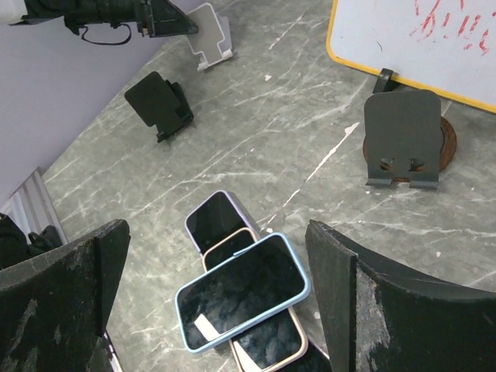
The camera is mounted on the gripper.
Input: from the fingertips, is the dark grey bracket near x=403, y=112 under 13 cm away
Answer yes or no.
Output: no
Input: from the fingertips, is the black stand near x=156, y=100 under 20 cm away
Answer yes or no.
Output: no
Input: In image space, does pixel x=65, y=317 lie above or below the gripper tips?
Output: below
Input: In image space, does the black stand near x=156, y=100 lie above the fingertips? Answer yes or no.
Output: yes
